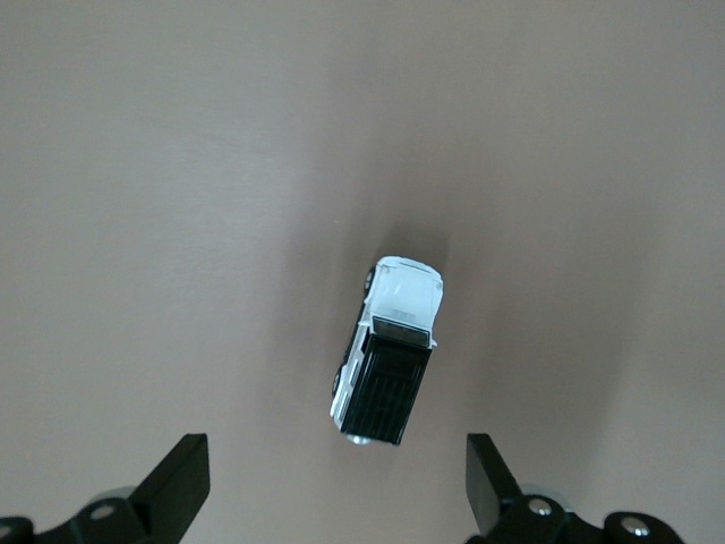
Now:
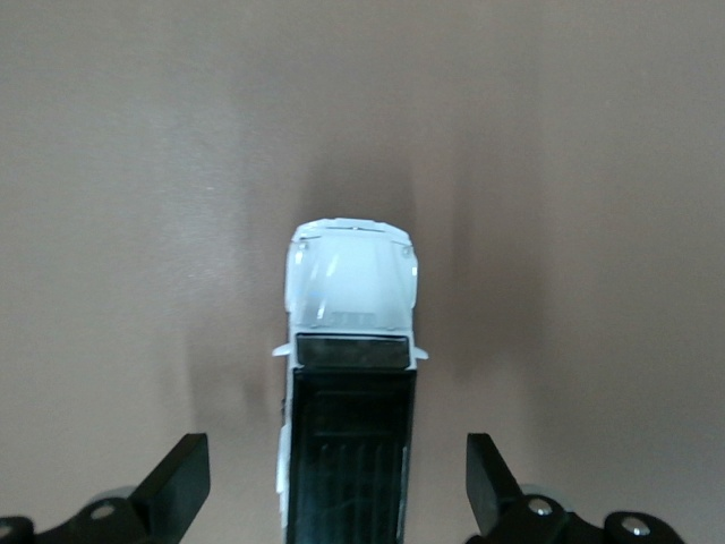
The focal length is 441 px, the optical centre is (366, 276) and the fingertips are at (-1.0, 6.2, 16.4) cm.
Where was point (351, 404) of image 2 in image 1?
[396, 358]
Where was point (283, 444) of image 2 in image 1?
[348, 373]
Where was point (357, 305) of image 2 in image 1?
[407, 309]
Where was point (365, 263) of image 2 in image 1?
[416, 288]
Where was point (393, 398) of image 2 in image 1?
[417, 361]
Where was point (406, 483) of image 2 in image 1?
[411, 406]
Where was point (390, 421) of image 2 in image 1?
[412, 372]
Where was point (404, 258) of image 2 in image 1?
[437, 290]
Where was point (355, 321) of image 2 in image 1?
[404, 317]
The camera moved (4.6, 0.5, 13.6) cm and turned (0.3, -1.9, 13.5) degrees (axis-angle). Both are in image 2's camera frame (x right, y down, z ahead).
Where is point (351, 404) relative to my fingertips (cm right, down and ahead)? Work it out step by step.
Match in image 1: (396, 358)
Lens distortion: small
With the camera's turn undone = (396, 358) rotated by (-0.3, 1.9, -13.5) degrees = (429, 350)
Parallax in x = 429 − 351 = 78 px
Pixels from centre = 429 − 366 = 63 px
Depth = (focal length × move right − pixels from centre × move ahead) / parallax = (441 × 4.6 − 63 × 13.6) / 78 = (2028.6 − 856.8) / 78 = 1171.8 / 78 = 15.0 cm
Right of the camera = (x − centre x) × depth / focal length = (351 − 366) × 15.0 / 441 = -0.5 cm
Down from the camera = (y − centre y) × depth / focal length = (404 − 276) × 15.0 / 441 = 4.4 cm
Offset = (right, down, depth) − fingertips = (-0.5, 4.4, 15.0) − (-1.0, 6.2, 16.4) = (0.5, -1.8, -1.4) cm
Between the fingers? no
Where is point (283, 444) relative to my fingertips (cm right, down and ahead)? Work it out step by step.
Match in image 1: (348, 373)
Lens distortion: small
With the camera's turn undone = (348, 373) rotated by (-0.3, 1.9, -13.5) degrees = (386, 375)
Parallax in x = 386 − 283 = 103 px
Pixels from centre = 386 − 366 = 20 px
Depth = (focal length × move right − pixels from centre × move ahead) / parallax = (441 × 4.6 − 20 × 13.6) / 103 = (2028.6 − 272) / 103 = 1756.6 / 103 = 17.1 cm
Right of the camera = (x − centre x) × depth / focal length = (283 − 366) × 17.1 / 441 = -3.2 cm
Down from the camera = (y − centre y) × depth / focal length = (444 − 276) × 17.1 / 441 = 6.5 cm
Offset = (right, down, depth) − fingertips = (-3.2, 6.5, 17.1) − (-1.0, 6.2, 16.4) = (-2.2, 0.3, 0.7) cm
Between the fingers? maybe
